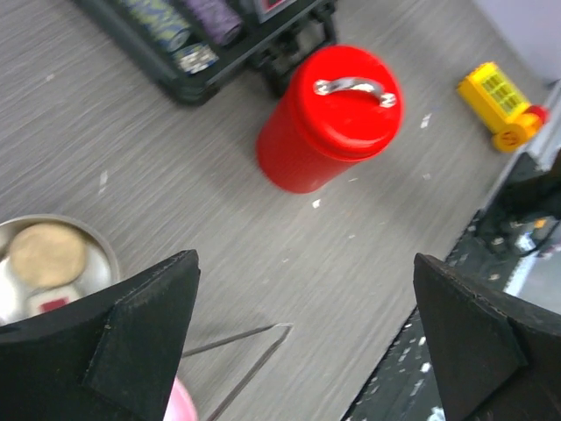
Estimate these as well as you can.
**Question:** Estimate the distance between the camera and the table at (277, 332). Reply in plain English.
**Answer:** That's 43.2cm.

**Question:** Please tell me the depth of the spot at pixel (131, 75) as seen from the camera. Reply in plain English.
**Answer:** I'd estimate 44.1cm.

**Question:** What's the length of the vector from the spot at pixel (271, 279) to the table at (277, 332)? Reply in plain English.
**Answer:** The distance is about 6.1cm.

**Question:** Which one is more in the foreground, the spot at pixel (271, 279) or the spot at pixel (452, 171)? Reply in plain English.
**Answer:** The spot at pixel (271, 279) is nearer the lens.

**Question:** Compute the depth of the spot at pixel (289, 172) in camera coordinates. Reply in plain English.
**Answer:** That's 41.5cm.

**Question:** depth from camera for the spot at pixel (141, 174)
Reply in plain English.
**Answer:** Depth: 42.3cm.

